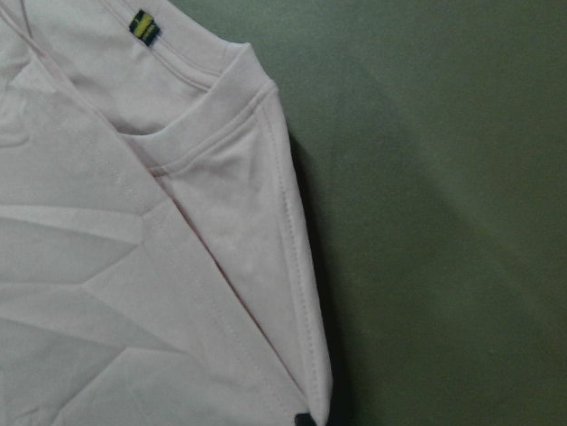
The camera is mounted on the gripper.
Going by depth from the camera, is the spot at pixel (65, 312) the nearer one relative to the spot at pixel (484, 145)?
No
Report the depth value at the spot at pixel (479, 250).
Approx. 0.191 m
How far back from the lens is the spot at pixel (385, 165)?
Approx. 0.197 m
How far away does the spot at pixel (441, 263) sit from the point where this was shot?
Approx. 0.194 m
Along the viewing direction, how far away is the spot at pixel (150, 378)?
Approx. 0.213 m
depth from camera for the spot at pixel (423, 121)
Approx. 0.194 m
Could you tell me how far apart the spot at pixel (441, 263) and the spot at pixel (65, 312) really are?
Approx. 0.194 m
